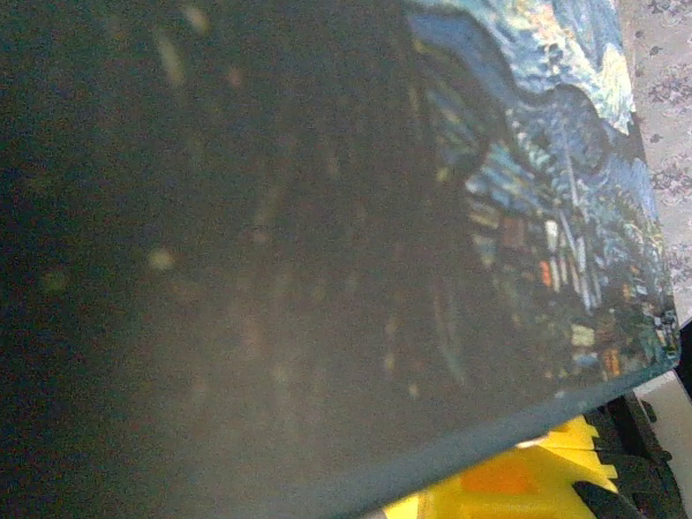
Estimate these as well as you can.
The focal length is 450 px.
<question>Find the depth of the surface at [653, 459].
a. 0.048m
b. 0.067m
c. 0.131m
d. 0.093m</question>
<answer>c.</answer>
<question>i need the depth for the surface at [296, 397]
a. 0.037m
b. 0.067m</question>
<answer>a.</answer>
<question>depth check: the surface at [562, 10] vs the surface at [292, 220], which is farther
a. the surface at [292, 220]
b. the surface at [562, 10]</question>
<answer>b.</answer>
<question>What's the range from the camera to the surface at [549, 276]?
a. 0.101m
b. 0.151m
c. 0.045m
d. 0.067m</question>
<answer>d.</answer>
